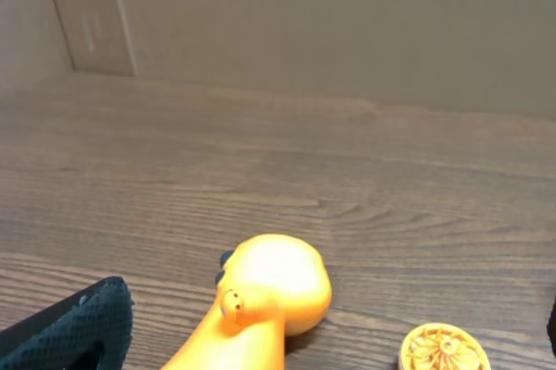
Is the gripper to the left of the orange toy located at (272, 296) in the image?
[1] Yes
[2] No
[2]
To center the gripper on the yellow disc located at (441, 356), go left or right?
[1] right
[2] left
[1]
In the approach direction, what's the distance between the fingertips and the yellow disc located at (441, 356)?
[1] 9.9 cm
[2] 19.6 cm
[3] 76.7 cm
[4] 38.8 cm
[1]
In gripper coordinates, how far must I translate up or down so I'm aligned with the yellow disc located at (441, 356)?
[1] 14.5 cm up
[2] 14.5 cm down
[2]
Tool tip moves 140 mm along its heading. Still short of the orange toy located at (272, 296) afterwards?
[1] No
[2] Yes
[1]
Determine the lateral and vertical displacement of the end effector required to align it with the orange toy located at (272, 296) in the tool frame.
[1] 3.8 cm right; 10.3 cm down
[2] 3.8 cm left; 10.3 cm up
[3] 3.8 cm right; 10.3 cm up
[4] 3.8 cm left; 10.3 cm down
[4]
